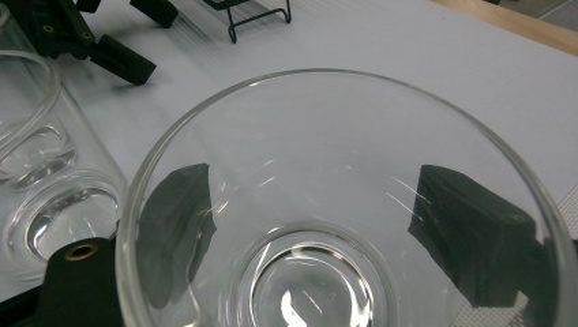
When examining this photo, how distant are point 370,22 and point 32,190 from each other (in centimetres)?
30.3

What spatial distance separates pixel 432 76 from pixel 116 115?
0.25 meters

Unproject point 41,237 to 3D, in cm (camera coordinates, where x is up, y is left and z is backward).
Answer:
(-3.8, 12.9, -15.3)

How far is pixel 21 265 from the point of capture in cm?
14.4

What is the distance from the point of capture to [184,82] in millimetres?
245

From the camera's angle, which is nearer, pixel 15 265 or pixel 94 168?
pixel 15 265

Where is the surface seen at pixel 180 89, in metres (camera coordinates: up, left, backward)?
(0.061, 0.086, -0.239)

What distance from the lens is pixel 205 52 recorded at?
0.893ft

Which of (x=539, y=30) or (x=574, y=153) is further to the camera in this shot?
(x=539, y=30)

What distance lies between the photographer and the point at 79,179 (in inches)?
6.76

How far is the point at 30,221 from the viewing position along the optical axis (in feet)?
0.51

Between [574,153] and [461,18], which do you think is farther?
[461,18]

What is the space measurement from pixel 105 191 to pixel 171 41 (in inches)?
7.02

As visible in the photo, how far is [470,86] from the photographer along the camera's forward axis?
0.23 metres

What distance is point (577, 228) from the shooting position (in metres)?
0.15

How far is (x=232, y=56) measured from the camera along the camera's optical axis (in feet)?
0.87

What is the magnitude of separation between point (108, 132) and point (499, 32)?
13.65 inches
